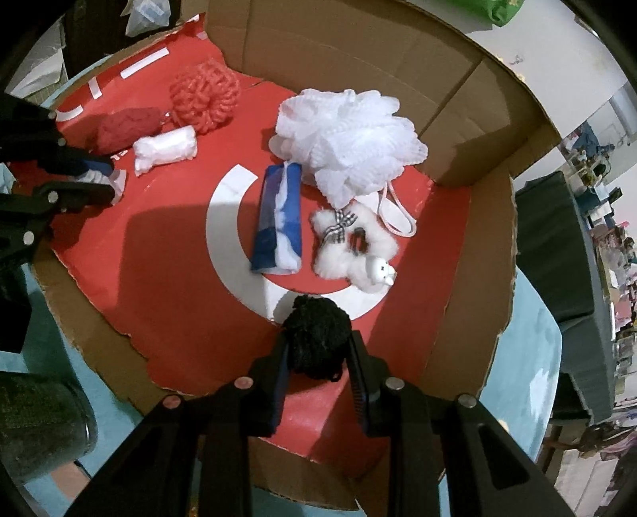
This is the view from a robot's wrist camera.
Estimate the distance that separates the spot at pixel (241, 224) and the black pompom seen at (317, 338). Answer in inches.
3.3
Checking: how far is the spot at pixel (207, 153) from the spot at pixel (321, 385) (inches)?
6.9
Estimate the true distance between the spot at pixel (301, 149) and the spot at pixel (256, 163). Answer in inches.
1.8
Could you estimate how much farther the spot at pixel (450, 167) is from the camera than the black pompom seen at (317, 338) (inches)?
3.1
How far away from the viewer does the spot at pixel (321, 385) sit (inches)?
5.0
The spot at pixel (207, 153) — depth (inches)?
5.9
